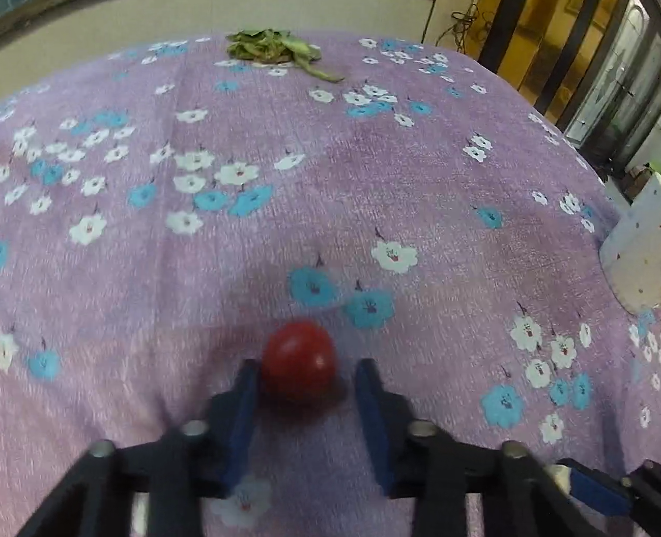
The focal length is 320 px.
Input: The surface at (234, 503) or the surface at (534, 60): which one is nearer the camera?
Output: the surface at (234, 503)
Input: Find the difference in distance from the camera, the surface at (372, 343) versus the surface at (316, 370).
Output: approx. 3.2 centimeters
Input: Tell me the distance from the camera to the surface at (313, 391).
Output: approx. 10.9 centimeters
Input: Can you see whether the surface at (488, 382) or the surface at (334, 185) is farther from the camera?
Output: the surface at (334, 185)
